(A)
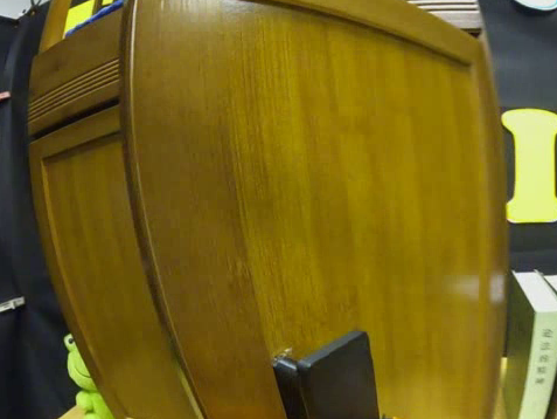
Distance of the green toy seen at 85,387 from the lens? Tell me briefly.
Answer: Roughly 59.5 cm from the viewpoint.
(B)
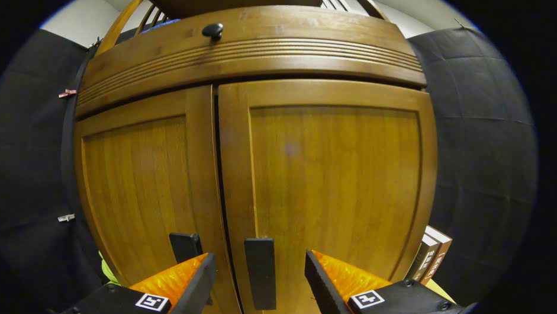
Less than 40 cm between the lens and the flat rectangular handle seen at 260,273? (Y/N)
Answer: Y
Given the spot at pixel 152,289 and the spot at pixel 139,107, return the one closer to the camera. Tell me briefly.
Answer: The nearer one is the spot at pixel 152,289.
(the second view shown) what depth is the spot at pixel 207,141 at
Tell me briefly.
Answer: The spot at pixel 207,141 sits about 19.2 cm away.
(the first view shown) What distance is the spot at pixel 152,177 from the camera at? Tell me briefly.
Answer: 10.2 cm, roughly.
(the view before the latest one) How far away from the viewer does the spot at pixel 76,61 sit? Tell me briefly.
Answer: Looks like 39.6 cm.
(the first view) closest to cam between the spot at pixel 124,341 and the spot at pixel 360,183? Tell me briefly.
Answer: The spot at pixel 360,183 is the nearer one.
